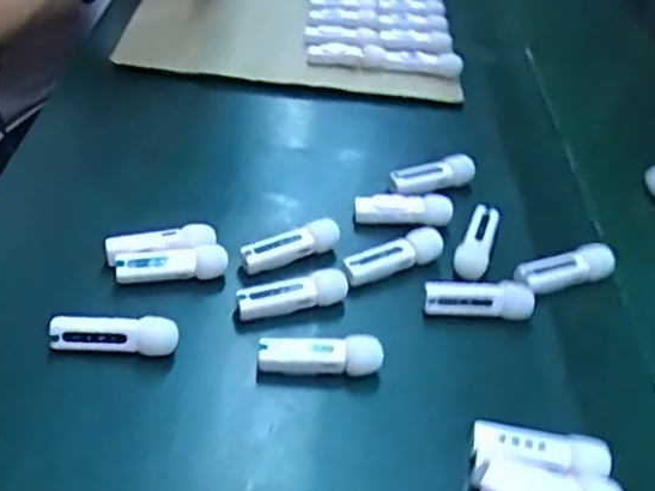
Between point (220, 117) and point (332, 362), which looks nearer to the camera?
point (332, 362)

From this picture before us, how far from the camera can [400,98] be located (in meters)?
0.597

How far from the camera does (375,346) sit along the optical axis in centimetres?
37.4

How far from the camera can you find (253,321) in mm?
408

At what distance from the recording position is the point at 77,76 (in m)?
0.624

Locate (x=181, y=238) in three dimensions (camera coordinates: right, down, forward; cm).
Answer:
(-8.6, -0.4, 42.1)

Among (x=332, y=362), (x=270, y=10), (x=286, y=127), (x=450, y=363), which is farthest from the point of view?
(x=270, y=10)

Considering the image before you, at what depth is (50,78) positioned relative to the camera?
0.637 m

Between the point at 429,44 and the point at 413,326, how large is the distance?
31.7cm

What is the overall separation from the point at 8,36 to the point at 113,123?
14.5cm

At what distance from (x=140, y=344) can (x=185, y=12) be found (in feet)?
1.953

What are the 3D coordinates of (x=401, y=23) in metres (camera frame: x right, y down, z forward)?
(0.070, -0.210, 0.687)

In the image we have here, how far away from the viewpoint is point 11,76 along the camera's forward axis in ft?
2.159

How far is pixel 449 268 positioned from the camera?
1.478ft

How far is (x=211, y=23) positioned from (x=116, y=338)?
0.580 m

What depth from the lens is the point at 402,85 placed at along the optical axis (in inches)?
24.28

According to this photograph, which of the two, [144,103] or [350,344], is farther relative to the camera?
[144,103]

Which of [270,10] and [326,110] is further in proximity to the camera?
[270,10]

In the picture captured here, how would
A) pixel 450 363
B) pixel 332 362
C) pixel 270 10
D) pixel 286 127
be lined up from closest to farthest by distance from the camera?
pixel 332 362, pixel 450 363, pixel 286 127, pixel 270 10

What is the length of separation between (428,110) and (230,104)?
161mm

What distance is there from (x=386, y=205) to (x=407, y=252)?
4.9 cm

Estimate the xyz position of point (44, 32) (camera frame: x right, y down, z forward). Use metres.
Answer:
(-0.248, -0.187, 0.624)

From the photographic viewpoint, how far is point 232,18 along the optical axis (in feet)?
2.780
